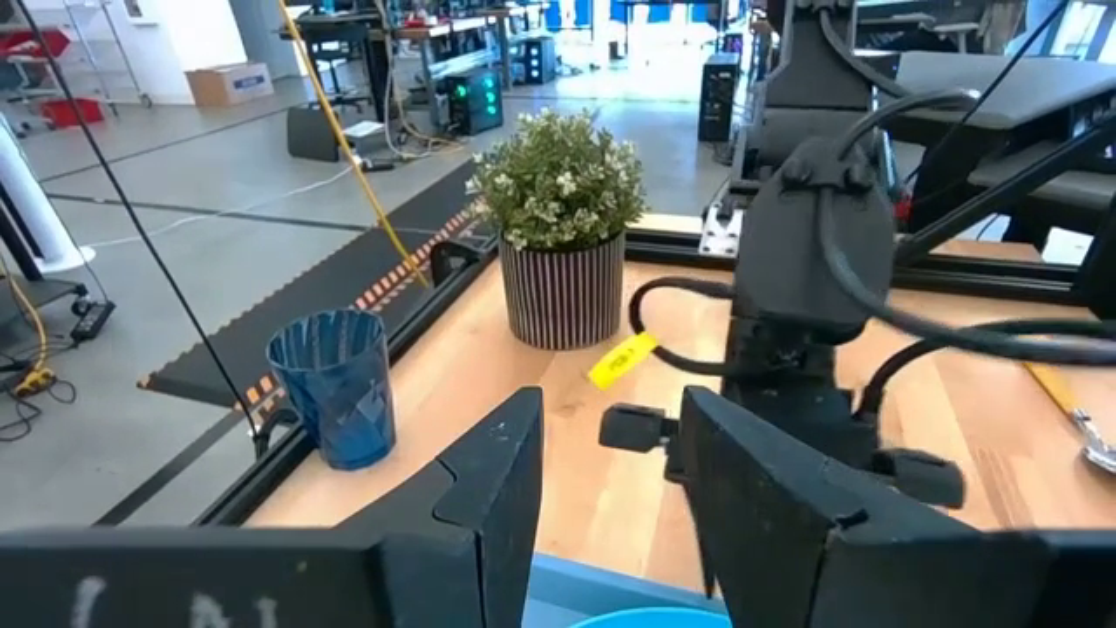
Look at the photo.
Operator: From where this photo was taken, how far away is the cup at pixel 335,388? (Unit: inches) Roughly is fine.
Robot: 17 inches
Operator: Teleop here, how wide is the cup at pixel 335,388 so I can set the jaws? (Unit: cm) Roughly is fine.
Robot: 8 centimetres
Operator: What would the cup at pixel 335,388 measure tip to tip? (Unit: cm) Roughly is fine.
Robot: 13 centimetres
